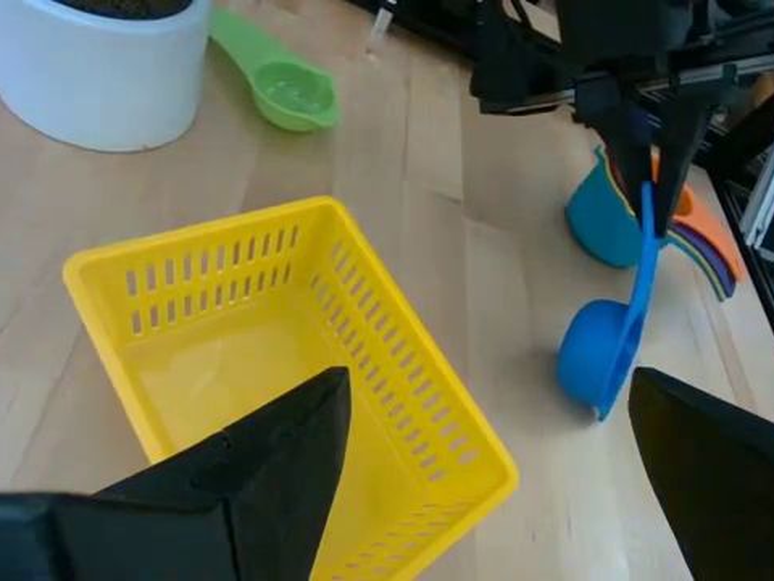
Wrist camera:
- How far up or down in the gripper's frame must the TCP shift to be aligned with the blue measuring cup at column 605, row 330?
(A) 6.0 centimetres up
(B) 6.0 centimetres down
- B
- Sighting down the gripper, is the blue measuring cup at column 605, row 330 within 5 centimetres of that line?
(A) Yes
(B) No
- B
